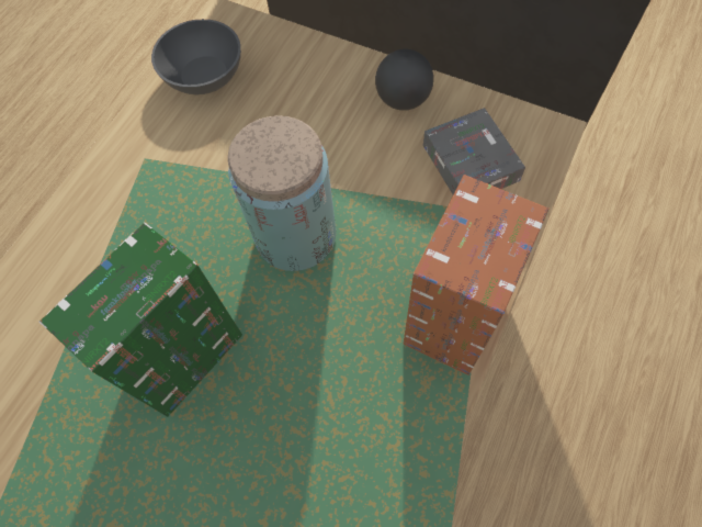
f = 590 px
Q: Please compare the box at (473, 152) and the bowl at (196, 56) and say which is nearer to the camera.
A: the box
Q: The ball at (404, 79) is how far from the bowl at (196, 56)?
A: about 10.8 inches
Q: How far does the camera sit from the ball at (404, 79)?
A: about 25.3 inches
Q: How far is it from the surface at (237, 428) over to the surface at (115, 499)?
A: about 4.7 inches
